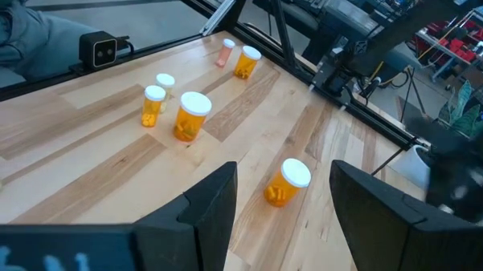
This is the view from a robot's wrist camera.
Suppose the frame were flipped horizontally; would the white cap at <195, 103> then be leftward of the small orange bottle at <292, 179>?
=> no
Suppose the image is a map with north at the top. Is the small orange bottle at <292, 179> north of the white cap at <195, 103>?
=> no
If the photo were rotated 180 degrees, would the white cap at <195, 103> be to the right or left of the small orange bottle at <292, 179>?
=> right
